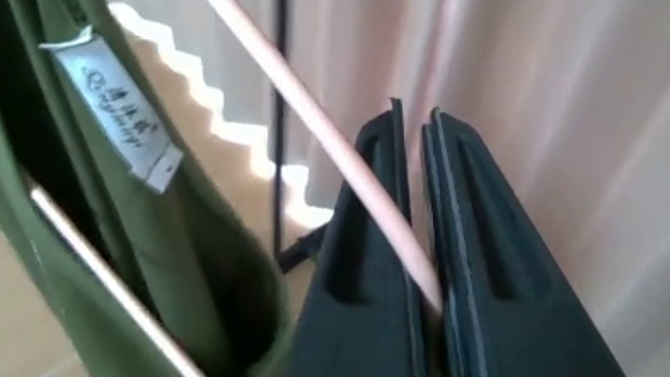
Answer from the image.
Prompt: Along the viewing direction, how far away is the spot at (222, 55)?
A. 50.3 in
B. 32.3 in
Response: A

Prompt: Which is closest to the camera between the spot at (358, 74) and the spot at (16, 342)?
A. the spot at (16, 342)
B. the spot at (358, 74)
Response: B

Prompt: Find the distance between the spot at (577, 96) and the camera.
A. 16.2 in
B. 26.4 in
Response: B

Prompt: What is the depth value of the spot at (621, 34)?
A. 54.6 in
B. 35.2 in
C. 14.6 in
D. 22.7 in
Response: D

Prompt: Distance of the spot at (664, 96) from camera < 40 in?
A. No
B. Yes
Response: B

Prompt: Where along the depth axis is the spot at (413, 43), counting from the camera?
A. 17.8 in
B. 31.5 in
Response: B

